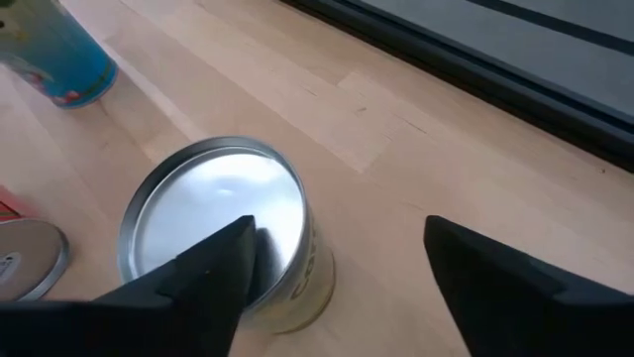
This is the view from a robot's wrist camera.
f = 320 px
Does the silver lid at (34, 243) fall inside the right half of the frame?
no
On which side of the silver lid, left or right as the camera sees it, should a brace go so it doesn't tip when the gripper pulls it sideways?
right
